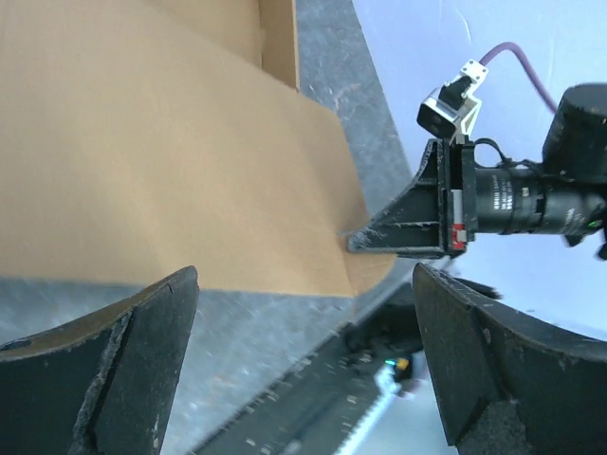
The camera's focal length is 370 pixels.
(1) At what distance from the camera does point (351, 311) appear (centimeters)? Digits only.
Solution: 49.9
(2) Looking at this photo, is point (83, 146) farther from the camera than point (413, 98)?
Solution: no
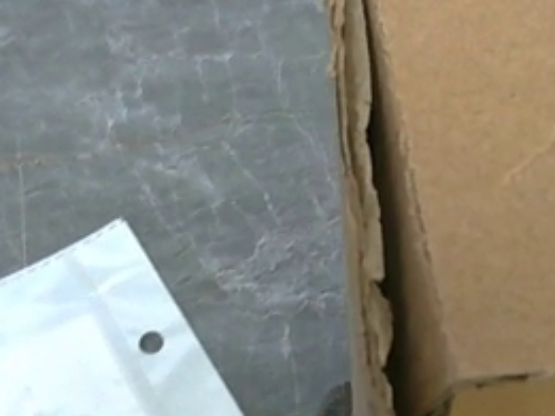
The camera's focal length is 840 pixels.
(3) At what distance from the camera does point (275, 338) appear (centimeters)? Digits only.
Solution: 28.6
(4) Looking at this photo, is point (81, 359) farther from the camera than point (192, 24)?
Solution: no
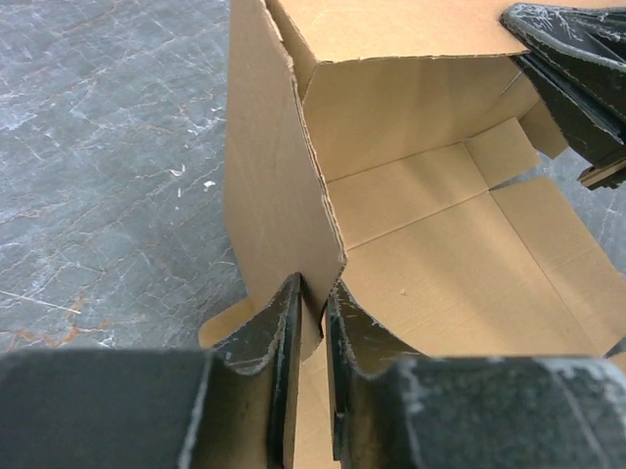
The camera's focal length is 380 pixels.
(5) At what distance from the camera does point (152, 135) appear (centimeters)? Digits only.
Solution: 29.4
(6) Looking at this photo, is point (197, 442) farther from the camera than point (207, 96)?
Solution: no
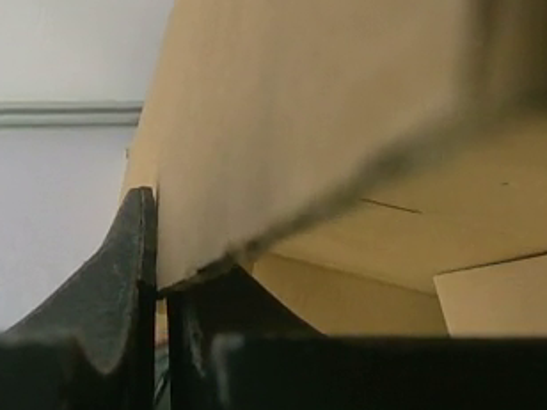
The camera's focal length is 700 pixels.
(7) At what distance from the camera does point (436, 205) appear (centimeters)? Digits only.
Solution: 26.2
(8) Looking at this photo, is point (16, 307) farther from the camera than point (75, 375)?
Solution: yes
